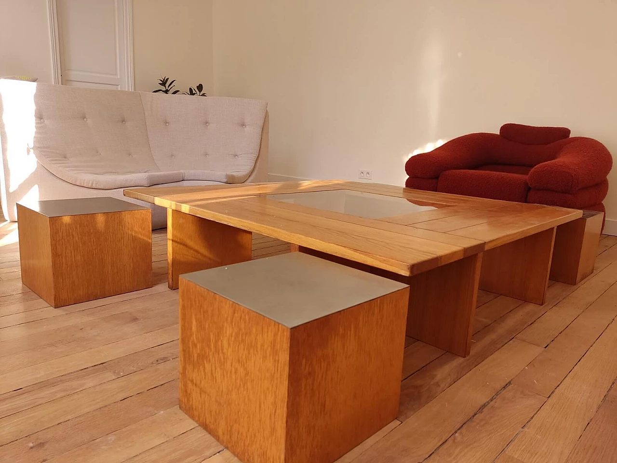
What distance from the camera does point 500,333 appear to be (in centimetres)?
157

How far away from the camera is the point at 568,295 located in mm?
1975

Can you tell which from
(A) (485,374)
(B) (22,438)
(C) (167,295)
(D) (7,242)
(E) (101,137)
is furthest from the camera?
(E) (101,137)

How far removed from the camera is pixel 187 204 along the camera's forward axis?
5.16 ft

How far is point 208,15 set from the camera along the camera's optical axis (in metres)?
5.82

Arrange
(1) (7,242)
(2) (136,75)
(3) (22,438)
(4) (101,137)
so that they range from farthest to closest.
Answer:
(2) (136,75)
(4) (101,137)
(1) (7,242)
(3) (22,438)

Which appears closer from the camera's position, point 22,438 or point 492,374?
point 22,438

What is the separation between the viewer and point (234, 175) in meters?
3.05

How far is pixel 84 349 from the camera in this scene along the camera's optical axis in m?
1.32

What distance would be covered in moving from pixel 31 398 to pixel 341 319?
764mm

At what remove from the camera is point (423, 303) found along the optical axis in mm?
1469

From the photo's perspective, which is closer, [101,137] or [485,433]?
[485,433]

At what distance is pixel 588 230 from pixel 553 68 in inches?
69.0

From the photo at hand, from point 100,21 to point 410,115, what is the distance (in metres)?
3.42

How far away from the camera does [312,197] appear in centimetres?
189

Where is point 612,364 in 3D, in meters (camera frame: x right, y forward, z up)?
(0.89, 1.37, -0.39)

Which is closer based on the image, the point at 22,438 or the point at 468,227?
the point at 22,438

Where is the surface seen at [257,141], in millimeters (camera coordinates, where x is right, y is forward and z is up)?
(-368, 3396, 650)

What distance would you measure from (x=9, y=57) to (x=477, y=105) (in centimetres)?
421

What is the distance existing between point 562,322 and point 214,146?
2532 millimetres

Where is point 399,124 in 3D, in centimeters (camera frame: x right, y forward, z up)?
(80, 415, 94)

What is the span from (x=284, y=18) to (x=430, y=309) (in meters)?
4.29

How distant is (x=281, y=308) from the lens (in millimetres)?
839
